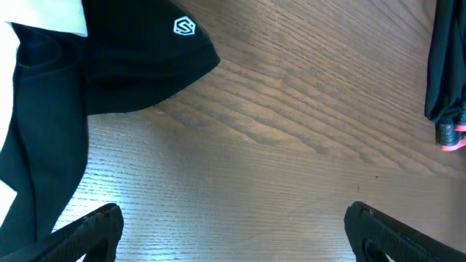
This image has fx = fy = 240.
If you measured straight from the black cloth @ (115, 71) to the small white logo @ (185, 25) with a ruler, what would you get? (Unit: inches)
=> Approximately 2.6 in
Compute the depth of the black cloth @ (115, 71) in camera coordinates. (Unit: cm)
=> Approximately 17.0 cm
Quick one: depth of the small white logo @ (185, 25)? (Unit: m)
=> Approximately 0.193 m
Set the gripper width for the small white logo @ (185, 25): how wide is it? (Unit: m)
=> Approximately 0.017 m
